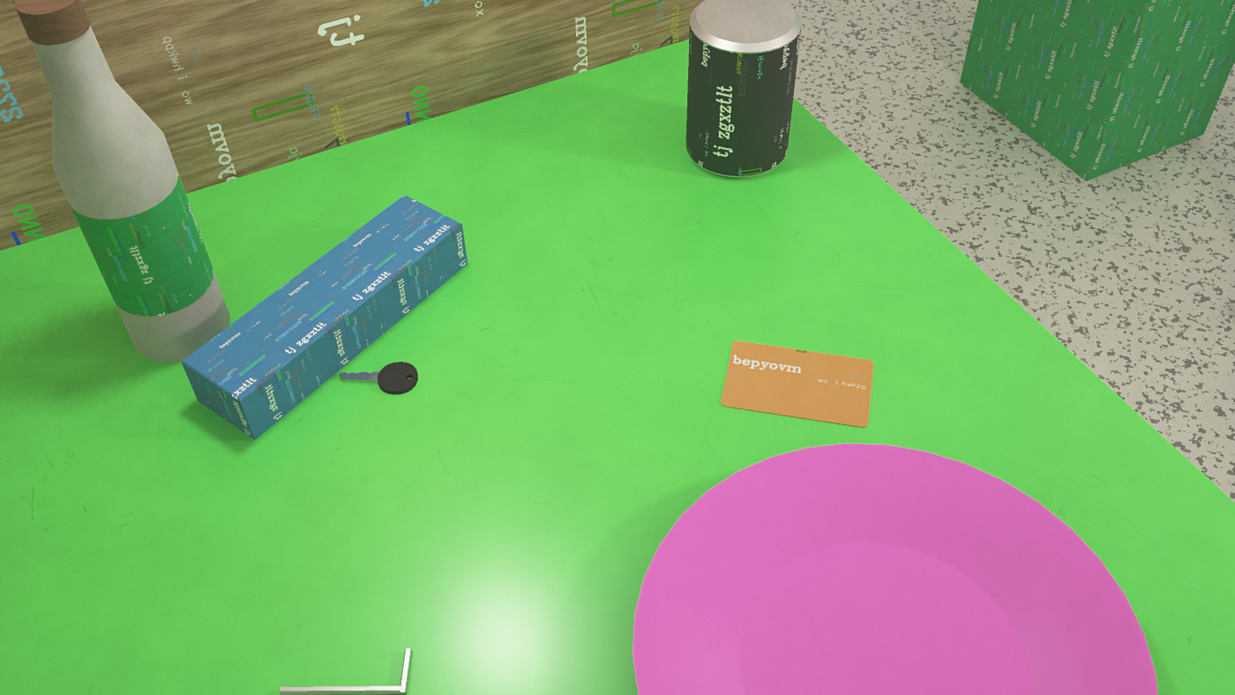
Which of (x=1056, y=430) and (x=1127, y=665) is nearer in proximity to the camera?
(x=1127, y=665)

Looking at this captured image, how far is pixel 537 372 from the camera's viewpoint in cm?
71.1

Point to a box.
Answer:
[325,316]

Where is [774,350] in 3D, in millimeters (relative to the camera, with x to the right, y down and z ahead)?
(96, 2, 719)

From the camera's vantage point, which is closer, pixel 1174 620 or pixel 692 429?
pixel 1174 620

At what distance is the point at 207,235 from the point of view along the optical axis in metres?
0.802

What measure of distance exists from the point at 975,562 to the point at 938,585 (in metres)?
0.024

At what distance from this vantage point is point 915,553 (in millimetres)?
614

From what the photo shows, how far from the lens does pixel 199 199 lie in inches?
32.61

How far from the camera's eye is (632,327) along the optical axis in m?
0.735

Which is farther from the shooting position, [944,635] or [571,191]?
[571,191]

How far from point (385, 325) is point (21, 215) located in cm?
27.0

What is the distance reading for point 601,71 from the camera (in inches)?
36.59

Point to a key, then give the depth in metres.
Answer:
[388, 377], 0.705 metres

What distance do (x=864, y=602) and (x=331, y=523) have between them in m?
0.286

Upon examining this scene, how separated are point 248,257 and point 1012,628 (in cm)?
52.8

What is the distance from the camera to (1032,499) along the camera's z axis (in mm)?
614

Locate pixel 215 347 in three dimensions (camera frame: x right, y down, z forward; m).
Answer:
(-0.233, 0.000, 0.680)

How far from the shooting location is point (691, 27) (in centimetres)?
77.7
